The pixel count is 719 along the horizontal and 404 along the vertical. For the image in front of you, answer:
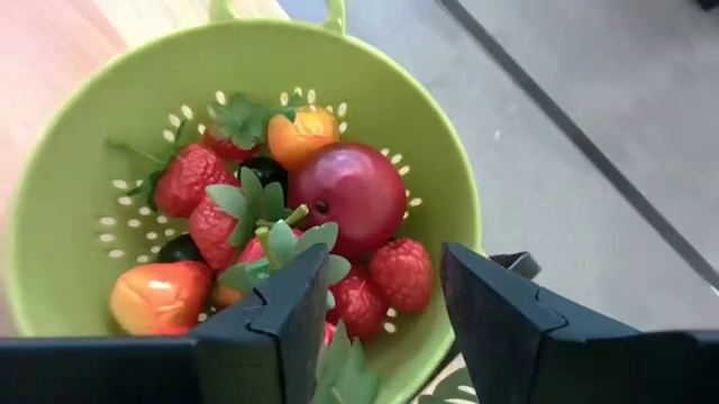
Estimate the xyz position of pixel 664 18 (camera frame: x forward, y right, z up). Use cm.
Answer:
(172.0, 146.1, 85.9)

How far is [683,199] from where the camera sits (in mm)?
1451

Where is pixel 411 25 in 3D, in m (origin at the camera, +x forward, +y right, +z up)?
(1.463, 0.222, 0.700)

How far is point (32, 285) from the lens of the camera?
0.355 feet

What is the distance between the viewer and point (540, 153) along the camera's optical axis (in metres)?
1.398

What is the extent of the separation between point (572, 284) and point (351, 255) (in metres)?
1.391

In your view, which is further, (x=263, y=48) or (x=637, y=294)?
(x=637, y=294)

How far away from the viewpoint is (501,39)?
1.527 metres

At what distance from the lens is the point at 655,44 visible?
1.665 metres

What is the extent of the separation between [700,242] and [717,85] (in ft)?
2.605

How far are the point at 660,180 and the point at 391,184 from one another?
1.793 metres

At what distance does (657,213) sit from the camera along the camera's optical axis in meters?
1.411

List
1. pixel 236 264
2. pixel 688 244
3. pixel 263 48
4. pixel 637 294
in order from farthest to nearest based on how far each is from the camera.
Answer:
pixel 688 244 > pixel 637 294 > pixel 263 48 > pixel 236 264

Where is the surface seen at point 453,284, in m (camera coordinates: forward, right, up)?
(0.099, 0.026, -0.023)

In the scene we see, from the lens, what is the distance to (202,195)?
0.145 metres

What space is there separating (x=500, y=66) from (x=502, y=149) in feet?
1.225

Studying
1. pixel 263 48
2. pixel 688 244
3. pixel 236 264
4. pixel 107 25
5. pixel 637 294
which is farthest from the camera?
pixel 688 244

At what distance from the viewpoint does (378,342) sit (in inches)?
5.13

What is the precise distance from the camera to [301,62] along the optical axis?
0.511 ft

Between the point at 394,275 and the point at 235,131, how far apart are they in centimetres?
9.1

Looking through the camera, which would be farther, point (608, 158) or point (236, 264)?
point (608, 158)

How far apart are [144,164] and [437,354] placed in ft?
0.443

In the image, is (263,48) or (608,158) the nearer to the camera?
(263,48)
